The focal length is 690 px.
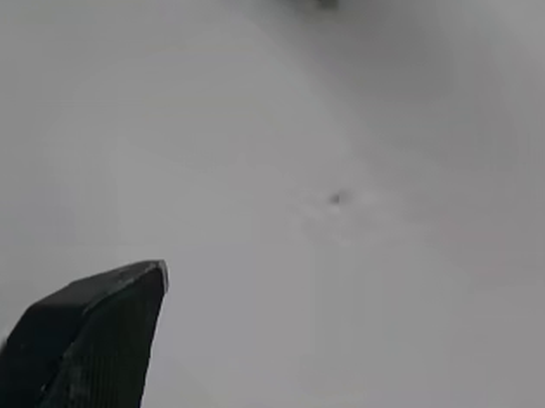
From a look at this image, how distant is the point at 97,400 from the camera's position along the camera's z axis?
0.076 meters

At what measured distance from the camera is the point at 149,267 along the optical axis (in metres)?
0.101

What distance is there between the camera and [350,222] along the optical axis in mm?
236

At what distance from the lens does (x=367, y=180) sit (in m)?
0.249

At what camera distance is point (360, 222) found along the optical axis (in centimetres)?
23.6

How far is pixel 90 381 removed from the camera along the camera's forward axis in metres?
0.075
